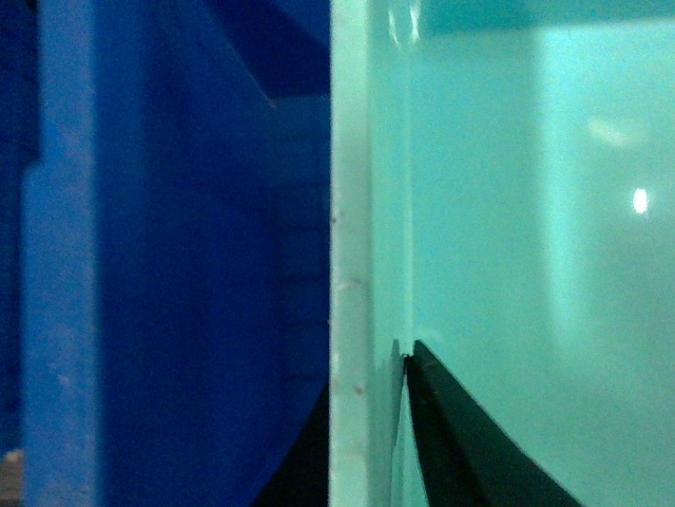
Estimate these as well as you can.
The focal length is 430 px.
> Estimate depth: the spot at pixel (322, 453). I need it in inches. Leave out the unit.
2.6
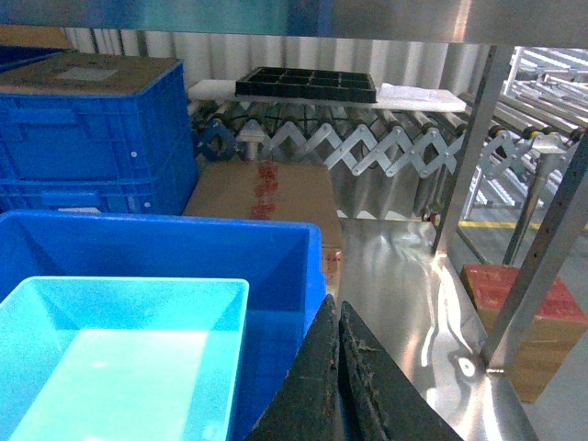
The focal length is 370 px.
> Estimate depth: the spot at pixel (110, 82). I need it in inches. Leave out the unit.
28.9
